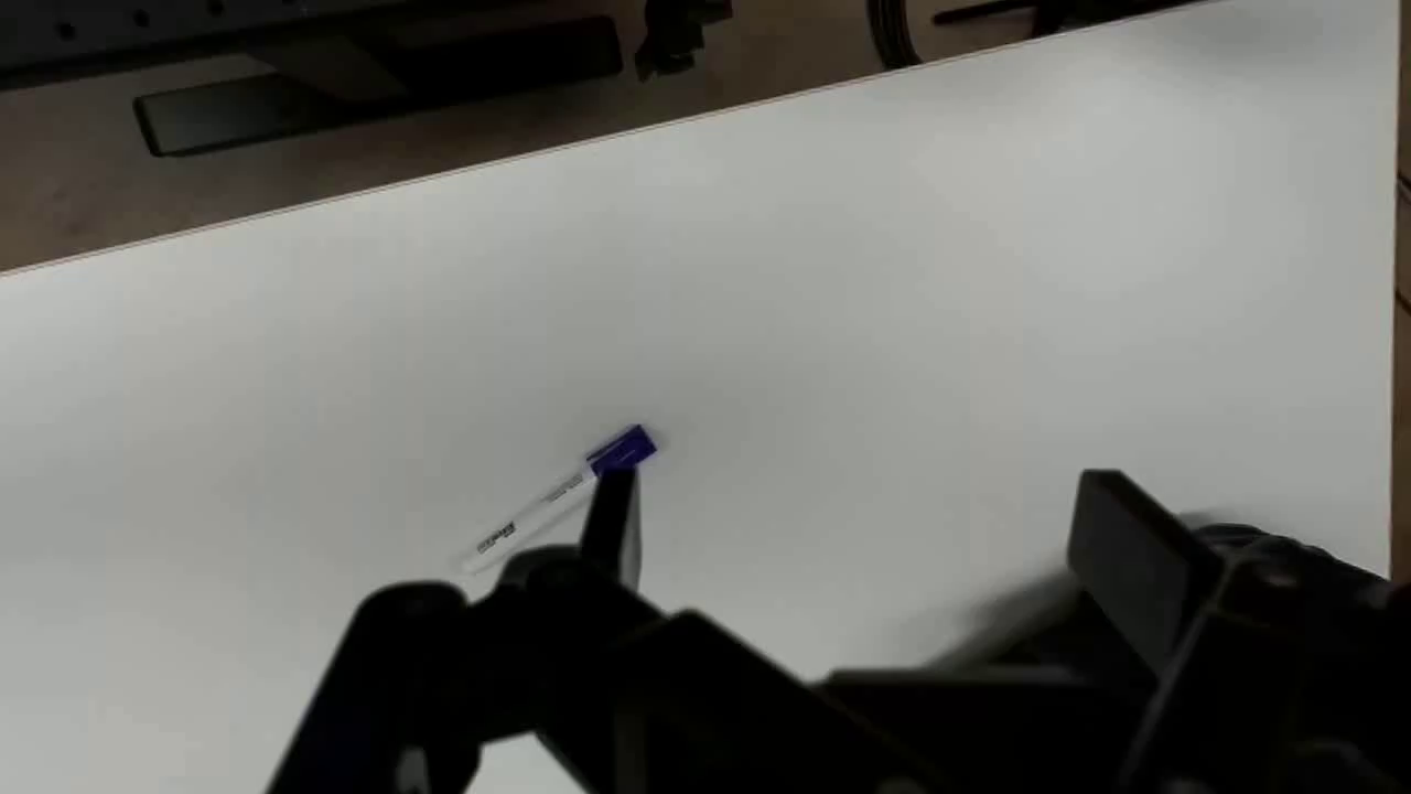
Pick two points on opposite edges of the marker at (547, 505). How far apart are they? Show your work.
Real span ≈ 13.5 cm
Opposite edges: (462, 566), (647, 435)
Span in pixels = √((647 − 462)² + (566 − 435)²) = 227 px
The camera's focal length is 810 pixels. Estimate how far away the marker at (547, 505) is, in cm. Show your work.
Depth = focal length × real span ÷ span in pixels = 810 × 13.5 ÷ 227 = 48.2 cm
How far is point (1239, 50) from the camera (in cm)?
49.7
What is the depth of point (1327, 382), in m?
0.57
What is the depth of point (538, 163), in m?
0.44
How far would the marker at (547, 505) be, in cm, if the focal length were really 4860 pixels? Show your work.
Depth = focal length × real span ÷ span in pixels = 4860 × 13.5 ÷ 227 = 289.0 cm
